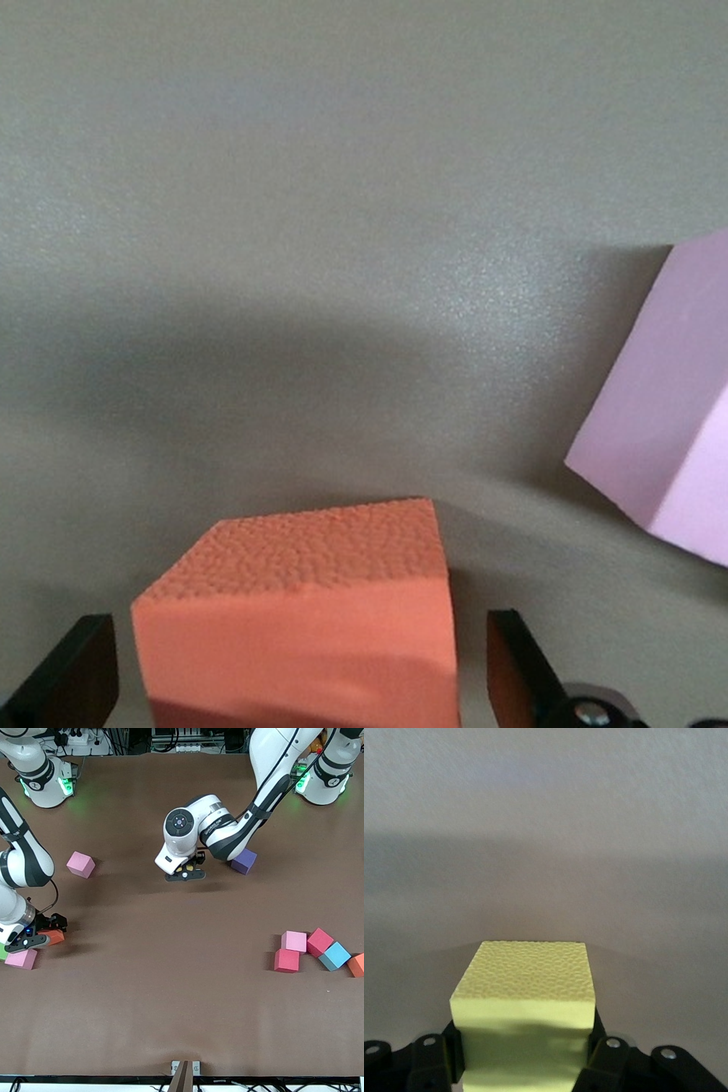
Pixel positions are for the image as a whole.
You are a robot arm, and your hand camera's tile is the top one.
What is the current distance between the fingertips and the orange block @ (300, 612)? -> 2.4 in
